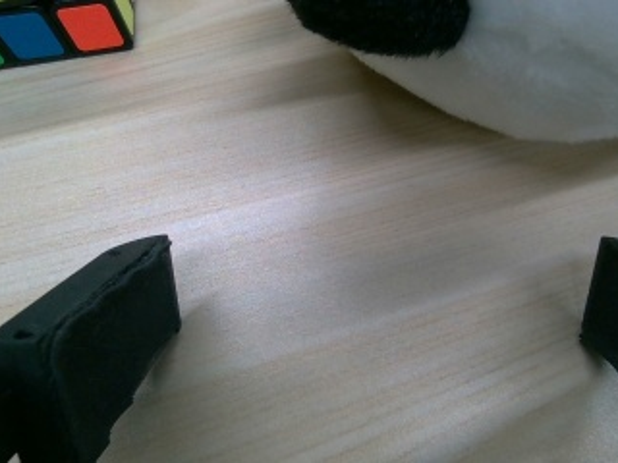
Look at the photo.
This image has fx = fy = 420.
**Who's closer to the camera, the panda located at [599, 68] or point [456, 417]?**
The nearer one is the panda located at [599, 68].

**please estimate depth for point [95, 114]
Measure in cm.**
Around 13.2 cm.

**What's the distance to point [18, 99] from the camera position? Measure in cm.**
It's roughly 13.7 cm from the lens.

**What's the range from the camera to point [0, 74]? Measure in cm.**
About 14.3 cm.

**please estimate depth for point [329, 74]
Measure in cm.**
13.4 cm from the camera.

